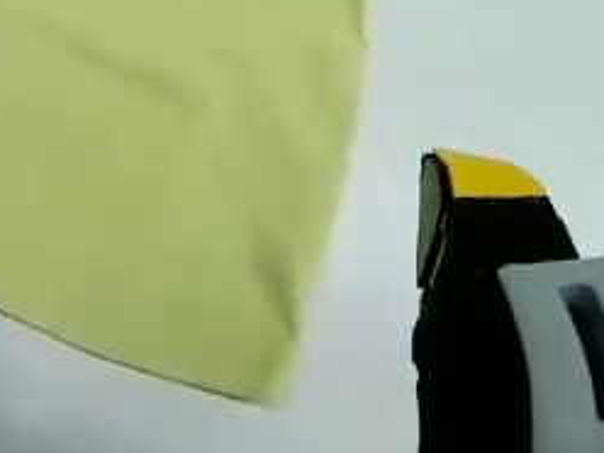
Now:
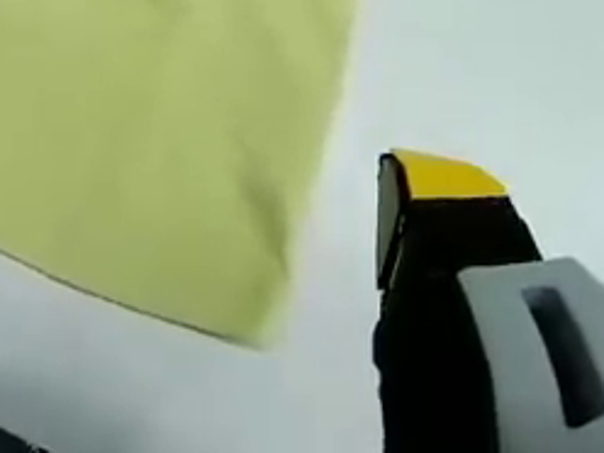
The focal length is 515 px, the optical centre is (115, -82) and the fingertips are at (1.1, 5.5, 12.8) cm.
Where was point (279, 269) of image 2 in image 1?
[288, 335]
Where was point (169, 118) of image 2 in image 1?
[183, 202]
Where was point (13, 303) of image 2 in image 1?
[34, 369]
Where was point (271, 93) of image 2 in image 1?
[280, 175]
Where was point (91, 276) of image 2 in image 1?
[107, 343]
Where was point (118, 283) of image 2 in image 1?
[133, 350]
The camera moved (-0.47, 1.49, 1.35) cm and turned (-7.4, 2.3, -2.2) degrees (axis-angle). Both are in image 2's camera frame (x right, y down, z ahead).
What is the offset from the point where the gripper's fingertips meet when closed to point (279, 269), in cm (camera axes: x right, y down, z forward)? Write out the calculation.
Same point in image 1: (288, 335)
Lens distortion: too large to triangulate
Estimated depth ≈ 13.6 cm
Right of the camera ≈ 5.4 cm
Down from the camera ≈ 11.7 cm
From the fingertips = (right, down, depth) - fingertips = (5.4, 11.7, 13.6) - (1.1, 5.5, 12.8) = (4.3, 6.2, 0.8) cm
Would the fingertips close on that exact spot? no
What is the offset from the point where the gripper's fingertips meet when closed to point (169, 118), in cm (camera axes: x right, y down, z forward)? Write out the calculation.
Same point in image 1: (183, 202)
Lens distortion: too large to triangulate
Estimated depth ≈ 18.1 cm
Right of the camera ≈ 2.0 cm
Down from the camera ≈ 7.4 cm
From the fingertips = (right, down, depth) - fingertips = (2.0, 7.4, 18.1) - (1.1, 5.5, 12.8) = (0.9, 1.9, 5.3) cm
Would the fingertips close on that exact spot? no
